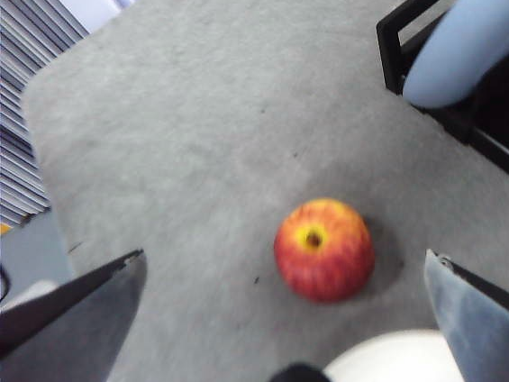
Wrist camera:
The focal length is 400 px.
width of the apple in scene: 6.7cm
